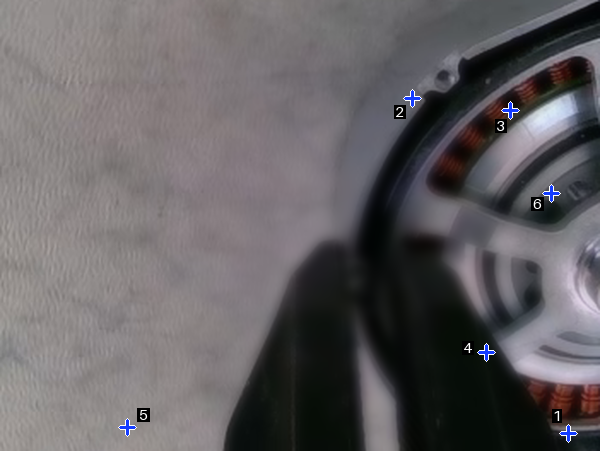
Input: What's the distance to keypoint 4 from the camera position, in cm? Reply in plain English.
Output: The picture puts keypoint 4 at a depth of 7.5 cm.
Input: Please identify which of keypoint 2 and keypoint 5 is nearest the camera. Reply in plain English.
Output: Of keypoint 2 and keypoint 5, nearest the camera position is keypoint 2.
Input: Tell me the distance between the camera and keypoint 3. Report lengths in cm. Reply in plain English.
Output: From the viewpoint of this photo, keypoint 3 is 9.4 cm away.
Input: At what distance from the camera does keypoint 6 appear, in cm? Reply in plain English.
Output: The z-distance from the camera to keypoint 6 is 10.0 cm.
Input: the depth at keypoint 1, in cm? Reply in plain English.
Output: Relative to the camera, keypoint 1 sits at a depth of 11.9 cm.
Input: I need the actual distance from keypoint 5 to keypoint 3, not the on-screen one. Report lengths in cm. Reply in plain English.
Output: Going straight from keypoint 5 to keypoint 3 covers 10.2 cm.
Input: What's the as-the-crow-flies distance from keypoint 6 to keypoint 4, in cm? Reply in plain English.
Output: Keypoint 4 lies at a distance from keypoint 6 of about 3.6 cm.
